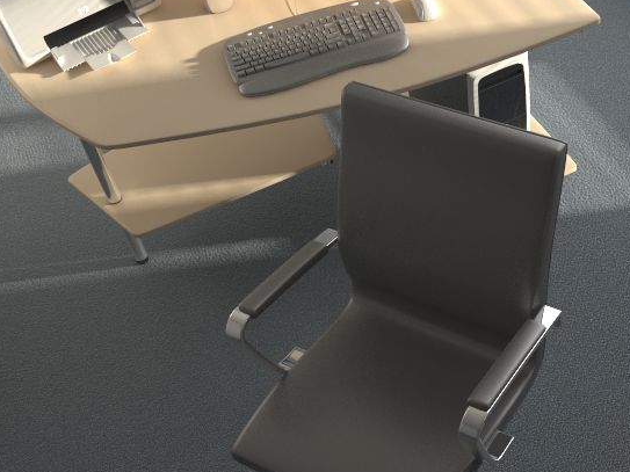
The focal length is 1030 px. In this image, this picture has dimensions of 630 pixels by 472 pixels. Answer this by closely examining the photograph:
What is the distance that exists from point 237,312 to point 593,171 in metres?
1.63

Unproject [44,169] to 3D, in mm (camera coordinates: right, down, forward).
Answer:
(-960, -232, 3768)

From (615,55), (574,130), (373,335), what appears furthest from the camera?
(615,55)

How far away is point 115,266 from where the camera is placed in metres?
3.38

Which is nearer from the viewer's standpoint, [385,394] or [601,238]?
[385,394]

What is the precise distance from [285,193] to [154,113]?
863 mm

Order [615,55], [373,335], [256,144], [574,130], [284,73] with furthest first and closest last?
[615,55] > [574,130] > [256,144] > [284,73] > [373,335]

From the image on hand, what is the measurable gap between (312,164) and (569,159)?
80 centimetres

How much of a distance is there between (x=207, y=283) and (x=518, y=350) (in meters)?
1.48

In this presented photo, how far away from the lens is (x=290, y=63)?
2715 mm

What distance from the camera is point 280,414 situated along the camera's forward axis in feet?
7.27

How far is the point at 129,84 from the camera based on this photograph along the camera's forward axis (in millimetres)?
2795

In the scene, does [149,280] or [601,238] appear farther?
[149,280]

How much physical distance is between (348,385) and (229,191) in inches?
40.7

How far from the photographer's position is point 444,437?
83.2 inches

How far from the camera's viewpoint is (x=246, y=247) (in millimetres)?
3339

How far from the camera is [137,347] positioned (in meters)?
3.13

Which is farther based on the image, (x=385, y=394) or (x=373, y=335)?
(x=373, y=335)

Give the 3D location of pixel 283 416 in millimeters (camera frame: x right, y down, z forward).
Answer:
(-68, 390, 2209)

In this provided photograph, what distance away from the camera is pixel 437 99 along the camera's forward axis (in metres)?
3.18

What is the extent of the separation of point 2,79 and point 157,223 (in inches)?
57.5

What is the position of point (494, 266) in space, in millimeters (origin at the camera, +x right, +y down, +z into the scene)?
(368, 61, 2086)

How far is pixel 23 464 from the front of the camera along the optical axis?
2913mm
